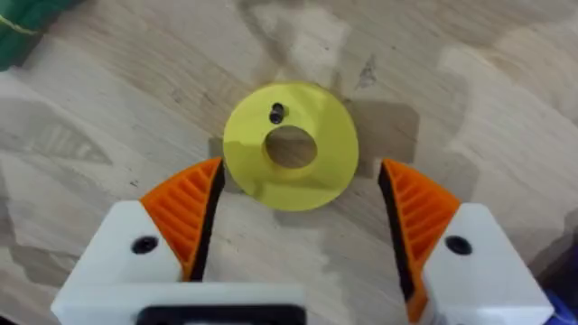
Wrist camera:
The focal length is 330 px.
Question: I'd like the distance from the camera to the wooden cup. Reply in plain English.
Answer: I can't answer that: there isn't a wooden cup in the photo.

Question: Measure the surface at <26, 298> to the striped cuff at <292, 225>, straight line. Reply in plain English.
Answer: This photo doesn't show any striped cuff.

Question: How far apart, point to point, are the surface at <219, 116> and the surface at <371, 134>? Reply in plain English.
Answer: About 10.6 cm apart.

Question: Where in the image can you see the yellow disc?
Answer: <289, 145>

